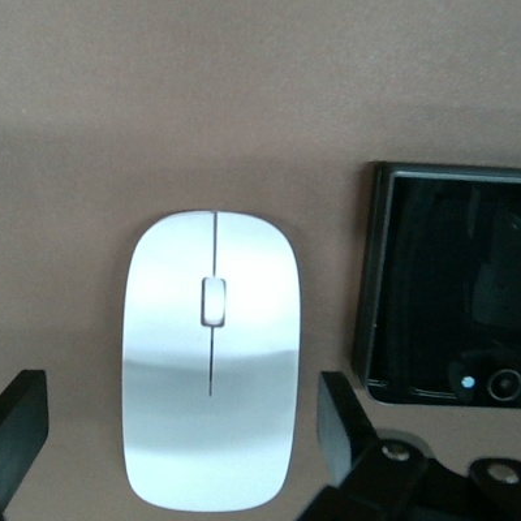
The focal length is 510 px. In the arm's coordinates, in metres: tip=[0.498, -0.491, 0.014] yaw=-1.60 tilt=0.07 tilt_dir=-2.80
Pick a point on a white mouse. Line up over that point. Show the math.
White mouse: at (211, 377)
Going straight down, the gripper lands at: (182, 404)
Offset right in the picture ≈ 0.010 m
Offset up in the picture ≈ 0.011 m
Picture right, in the arm's axes = (cos(yaw), sin(yaw)) = (cos(-1.60), sin(-1.60)) = (-0.029, -1.000)
Picture up, in the arm's axes = (-sin(yaw), cos(yaw)) = (1.000, -0.029)
Move = offset right × picture right + offset up × picture up = 0.010 × (-0.029, -1.000) + 0.011 × (1.000, -0.029) = (0.011, -0.010) m
Target = tip + move = (0.498, -0.491) + (0.011, -0.010) = (0.509, -0.501) m
Length of the move = √(0.011² + (-0.010)²) = 0.015 m
Lined up already (within 0.02 m)? 0.015 < 0.02, so yes
